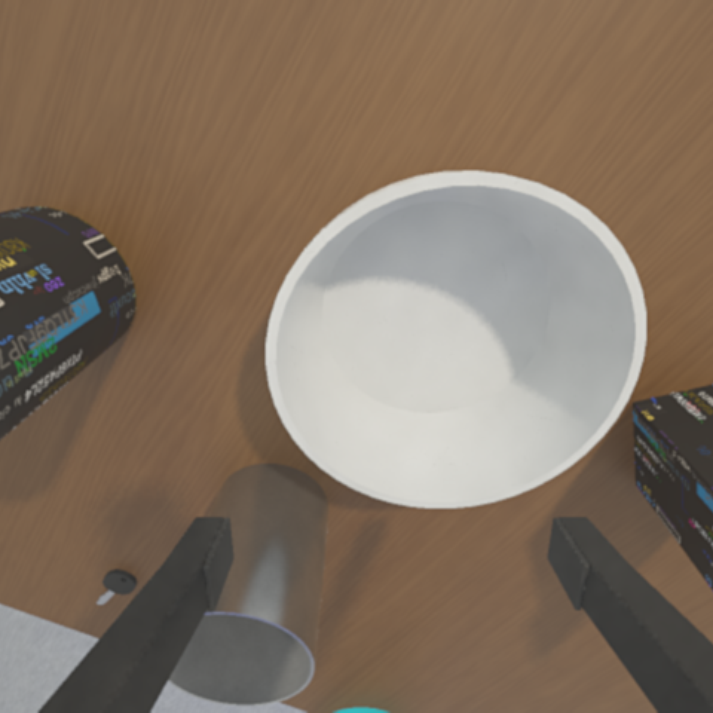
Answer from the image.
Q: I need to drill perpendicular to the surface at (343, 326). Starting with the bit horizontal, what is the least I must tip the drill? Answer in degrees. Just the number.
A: 90
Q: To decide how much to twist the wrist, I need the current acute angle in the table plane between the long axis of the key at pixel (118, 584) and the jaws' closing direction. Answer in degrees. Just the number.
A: 56
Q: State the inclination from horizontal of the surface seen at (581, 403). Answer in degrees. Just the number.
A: 82
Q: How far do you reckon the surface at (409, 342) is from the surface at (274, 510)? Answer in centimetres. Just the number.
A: 11.7
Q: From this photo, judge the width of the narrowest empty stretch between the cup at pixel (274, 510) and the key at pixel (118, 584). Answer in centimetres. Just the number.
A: 9.4
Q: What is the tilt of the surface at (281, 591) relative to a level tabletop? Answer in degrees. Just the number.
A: 90
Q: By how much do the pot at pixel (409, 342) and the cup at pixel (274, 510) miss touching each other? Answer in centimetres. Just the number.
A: 5.4
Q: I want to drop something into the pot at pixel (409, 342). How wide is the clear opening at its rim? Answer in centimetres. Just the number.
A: 14.0
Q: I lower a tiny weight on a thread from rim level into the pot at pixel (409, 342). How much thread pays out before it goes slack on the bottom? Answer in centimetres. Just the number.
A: 5.5
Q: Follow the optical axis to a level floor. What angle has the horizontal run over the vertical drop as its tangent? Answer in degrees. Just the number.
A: 27
